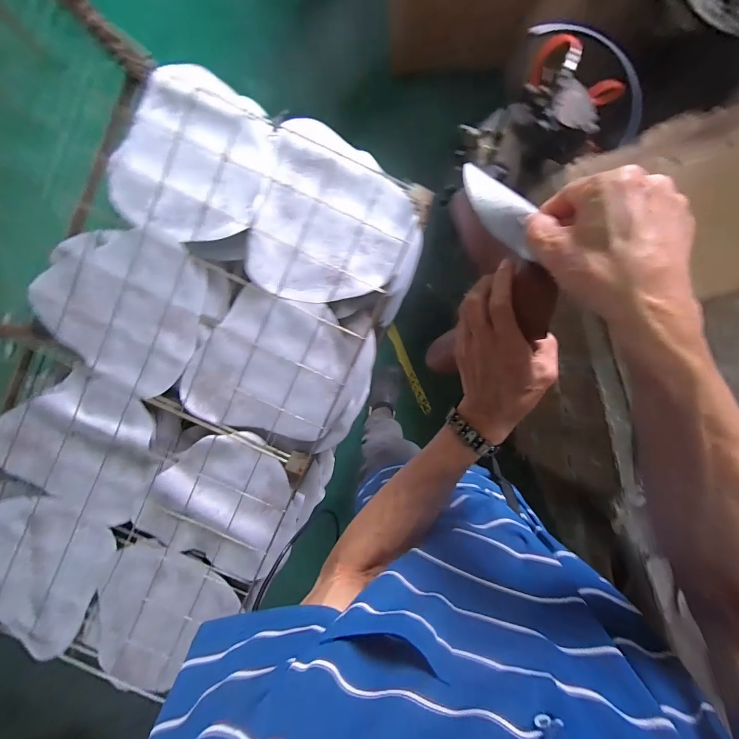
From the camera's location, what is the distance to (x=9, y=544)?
74.3 cm

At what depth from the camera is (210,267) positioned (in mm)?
728

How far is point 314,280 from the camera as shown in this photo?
681 mm

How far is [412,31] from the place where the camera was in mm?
1194

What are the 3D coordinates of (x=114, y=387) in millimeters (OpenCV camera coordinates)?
(-519, 36, 711)

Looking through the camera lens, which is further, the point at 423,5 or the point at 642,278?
the point at 423,5

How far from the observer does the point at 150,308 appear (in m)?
0.692

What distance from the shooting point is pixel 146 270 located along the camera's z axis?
68.7 centimetres

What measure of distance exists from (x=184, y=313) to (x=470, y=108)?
1.262 meters

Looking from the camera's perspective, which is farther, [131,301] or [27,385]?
[27,385]

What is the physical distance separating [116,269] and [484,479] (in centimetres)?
78.3

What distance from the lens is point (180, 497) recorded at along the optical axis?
2.391 feet

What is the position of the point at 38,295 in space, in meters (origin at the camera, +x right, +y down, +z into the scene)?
(-0.667, -0.149, 0.703)

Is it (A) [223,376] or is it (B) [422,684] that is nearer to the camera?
(B) [422,684]

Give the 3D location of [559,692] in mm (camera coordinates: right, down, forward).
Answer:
(131, 222, 240)

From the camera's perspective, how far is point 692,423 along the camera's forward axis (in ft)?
0.721

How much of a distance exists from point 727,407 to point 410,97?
4.992 feet

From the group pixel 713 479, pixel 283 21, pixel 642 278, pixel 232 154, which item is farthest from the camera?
pixel 283 21

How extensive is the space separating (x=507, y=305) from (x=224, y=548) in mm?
750

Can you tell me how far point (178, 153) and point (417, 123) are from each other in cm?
105.0

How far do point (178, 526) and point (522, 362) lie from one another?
782mm

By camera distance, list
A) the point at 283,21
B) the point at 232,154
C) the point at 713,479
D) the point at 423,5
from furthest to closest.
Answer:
the point at 283,21, the point at 423,5, the point at 232,154, the point at 713,479

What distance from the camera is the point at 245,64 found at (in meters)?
1.358
